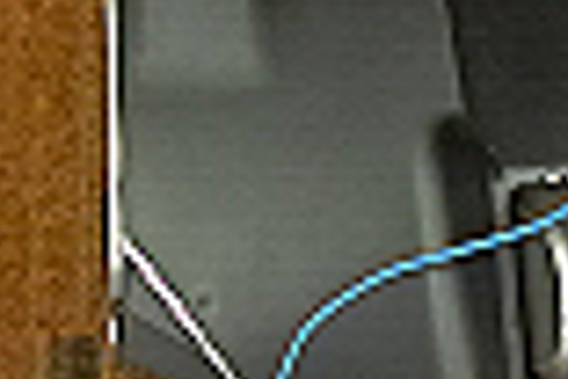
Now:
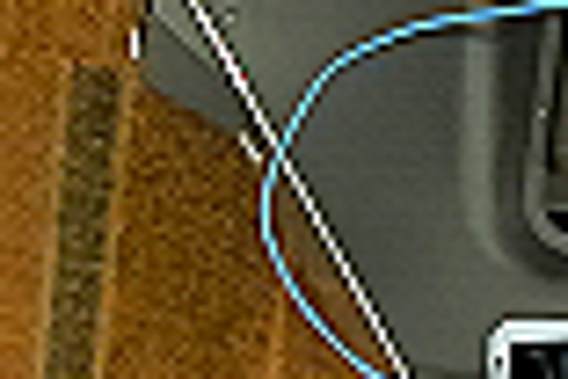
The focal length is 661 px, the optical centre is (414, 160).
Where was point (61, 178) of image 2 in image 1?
out of view
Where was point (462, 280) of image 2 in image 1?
out of view
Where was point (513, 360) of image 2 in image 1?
out of view
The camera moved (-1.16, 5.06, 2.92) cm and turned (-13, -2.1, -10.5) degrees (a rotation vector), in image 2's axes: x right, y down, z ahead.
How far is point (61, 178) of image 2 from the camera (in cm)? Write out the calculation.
Same point in image 1: out of view, so can't triangulate
Estimated depth ≈ 64.6 cm
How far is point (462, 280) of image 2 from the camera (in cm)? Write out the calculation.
Same point in image 1: out of view, so can't triangulate
Estimated depth ≈ 39.6 cm
